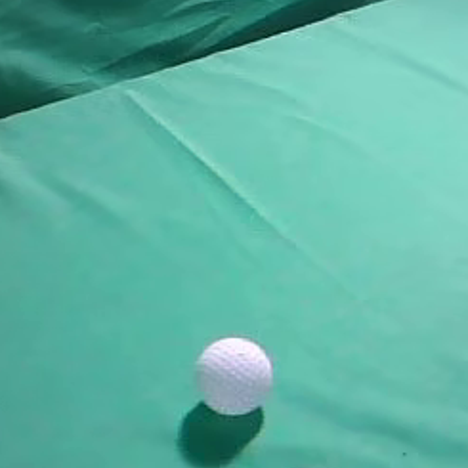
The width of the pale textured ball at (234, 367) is 3.7 cm.
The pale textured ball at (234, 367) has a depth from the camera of 46.4 cm.
